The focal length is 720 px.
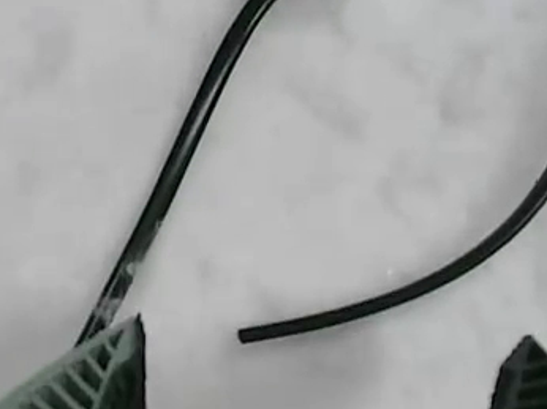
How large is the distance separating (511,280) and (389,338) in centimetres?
2.5

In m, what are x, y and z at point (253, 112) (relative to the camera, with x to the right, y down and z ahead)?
(-0.004, -0.019, 0.149)

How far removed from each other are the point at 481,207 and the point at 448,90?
0.080 ft

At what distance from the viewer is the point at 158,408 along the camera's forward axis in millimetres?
136

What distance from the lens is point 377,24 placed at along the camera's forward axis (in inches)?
6.06

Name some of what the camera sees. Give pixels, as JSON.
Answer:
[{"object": "cord", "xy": [185, 144]}]

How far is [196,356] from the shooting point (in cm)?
13.8

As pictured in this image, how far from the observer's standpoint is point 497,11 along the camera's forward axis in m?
0.155

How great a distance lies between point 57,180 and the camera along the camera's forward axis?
0.476ft

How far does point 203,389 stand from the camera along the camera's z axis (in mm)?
137

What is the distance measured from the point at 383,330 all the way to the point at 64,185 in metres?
0.069

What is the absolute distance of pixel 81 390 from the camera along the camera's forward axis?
0.102 meters

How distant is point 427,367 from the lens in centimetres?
14.0

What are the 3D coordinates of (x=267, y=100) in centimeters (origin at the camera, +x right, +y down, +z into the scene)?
(-0.1, -2.2, 15.0)

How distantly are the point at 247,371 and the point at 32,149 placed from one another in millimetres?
64
